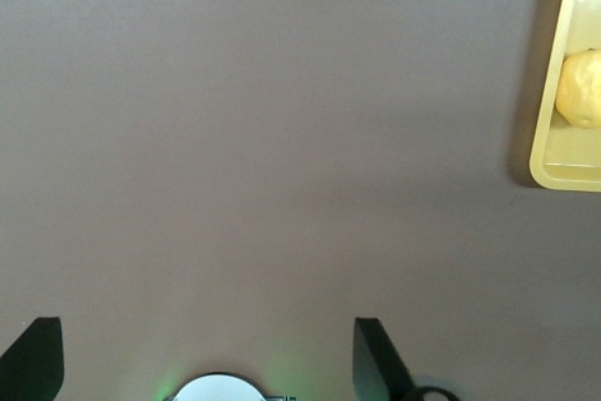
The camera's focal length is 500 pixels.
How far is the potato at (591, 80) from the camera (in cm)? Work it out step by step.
Real span ≈ 8.7 cm
Opposite edges: (582, 126), (598, 49)
Span in the image = sqrt((598 - 582)^2 + (126 - 49)^2) = 79 px
Depth = focal length * real span / span in the image = 500 * 8.7 / 79 = 55.1 cm
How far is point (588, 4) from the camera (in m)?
0.56
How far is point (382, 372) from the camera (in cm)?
11.9
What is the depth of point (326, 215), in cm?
64.3
